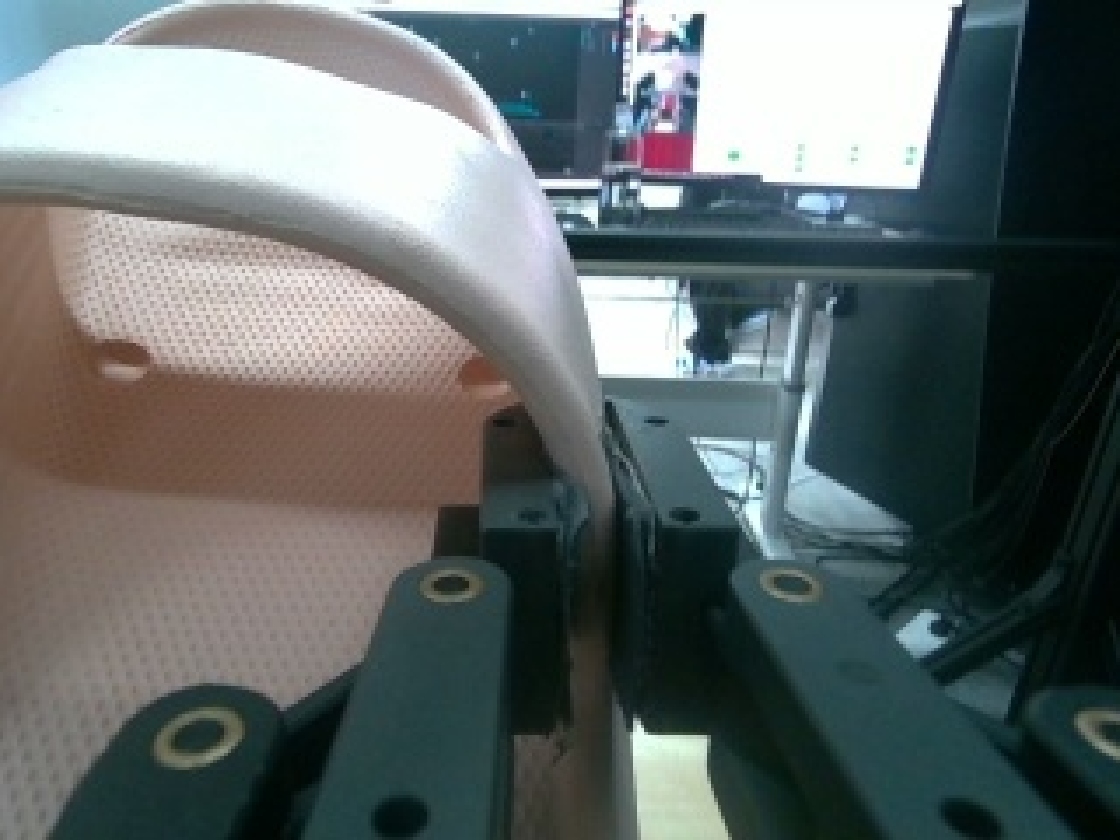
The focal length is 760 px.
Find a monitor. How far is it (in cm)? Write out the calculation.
Location: (782, 89)
Edges: (624, 94), (939, 94)
Span in pixels = 939 - 624 = 315 px
Actual span ~ 57.5 cm
Depth = focal length * actual span / span in pixels = 760 * 57.5 / 315 = 138.7 cm
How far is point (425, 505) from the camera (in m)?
0.178
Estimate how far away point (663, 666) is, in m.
0.081
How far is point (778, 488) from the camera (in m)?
1.813
